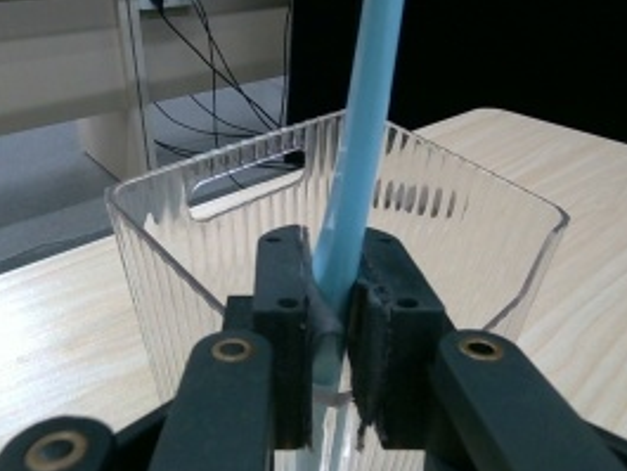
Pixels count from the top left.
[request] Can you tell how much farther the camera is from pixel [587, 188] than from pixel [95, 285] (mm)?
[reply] Around 136 millimetres.
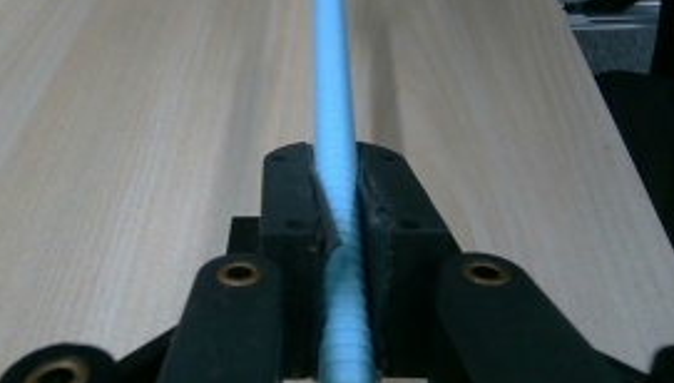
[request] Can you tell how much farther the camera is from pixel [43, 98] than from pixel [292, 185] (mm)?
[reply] Around 103 millimetres.
